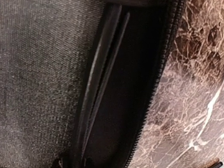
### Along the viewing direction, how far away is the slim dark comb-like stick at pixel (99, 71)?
From the viewpoint of this photo, the slim dark comb-like stick at pixel (99, 71) is 7.0 centimetres away.

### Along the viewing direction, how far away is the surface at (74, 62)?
From the viewpoint of this photo, the surface at (74, 62) is 7.2 centimetres away.

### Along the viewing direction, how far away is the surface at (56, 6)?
From the viewpoint of this photo, the surface at (56, 6) is 6.2 centimetres away.

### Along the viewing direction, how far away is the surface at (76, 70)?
From the viewpoint of this photo, the surface at (76, 70) is 7.3 centimetres away.

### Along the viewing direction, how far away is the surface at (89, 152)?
From the viewpoint of this photo, the surface at (89, 152) is 9.5 centimetres away.

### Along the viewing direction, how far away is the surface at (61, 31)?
From the viewpoint of this photo, the surface at (61, 31) is 6.7 centimetres away.

